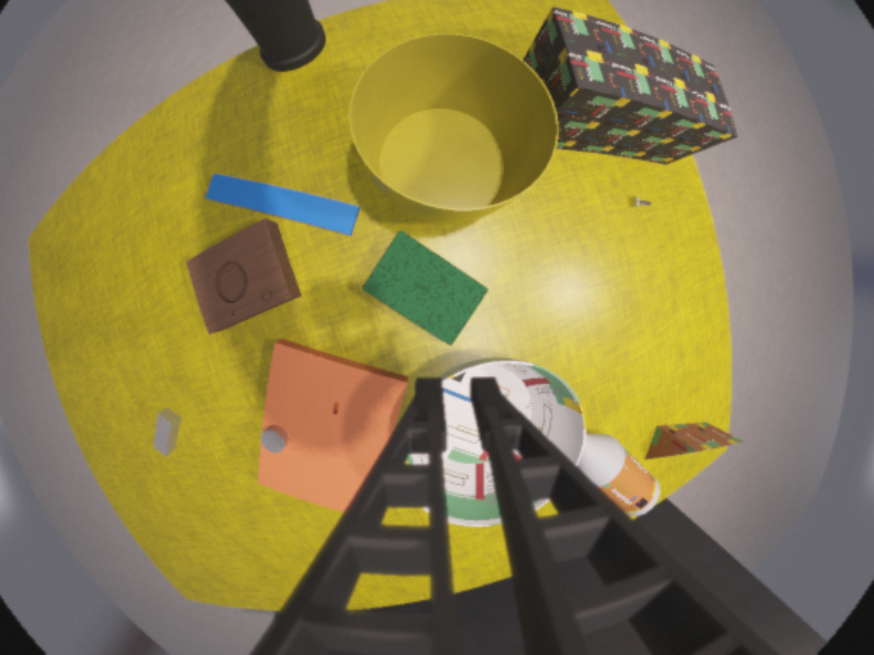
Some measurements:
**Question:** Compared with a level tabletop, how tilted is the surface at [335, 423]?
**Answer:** 0°.

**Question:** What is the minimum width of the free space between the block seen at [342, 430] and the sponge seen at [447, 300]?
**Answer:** 2.2 in.

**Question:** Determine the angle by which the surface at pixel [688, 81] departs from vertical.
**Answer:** 90°.

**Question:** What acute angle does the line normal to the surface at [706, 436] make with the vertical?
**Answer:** 90°.

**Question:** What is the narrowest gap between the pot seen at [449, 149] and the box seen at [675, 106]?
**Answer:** 0.8 in.

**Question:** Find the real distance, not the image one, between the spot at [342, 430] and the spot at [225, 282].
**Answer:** 8.3 in.

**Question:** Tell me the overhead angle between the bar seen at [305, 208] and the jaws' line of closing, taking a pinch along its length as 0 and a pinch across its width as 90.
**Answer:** 17°.

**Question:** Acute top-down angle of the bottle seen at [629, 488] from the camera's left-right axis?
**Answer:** 42°.

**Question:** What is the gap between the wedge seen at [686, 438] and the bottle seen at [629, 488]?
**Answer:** 0.8 in.

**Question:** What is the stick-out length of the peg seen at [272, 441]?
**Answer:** 0.6 in.

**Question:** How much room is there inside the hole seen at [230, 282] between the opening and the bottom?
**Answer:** 0.4 in.

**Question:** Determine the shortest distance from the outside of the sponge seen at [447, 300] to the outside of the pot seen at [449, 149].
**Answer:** 0.7 in.

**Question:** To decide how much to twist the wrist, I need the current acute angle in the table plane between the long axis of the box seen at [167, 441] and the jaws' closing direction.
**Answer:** 61°.

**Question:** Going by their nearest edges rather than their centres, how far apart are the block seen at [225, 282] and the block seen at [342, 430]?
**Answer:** 1.4 in.

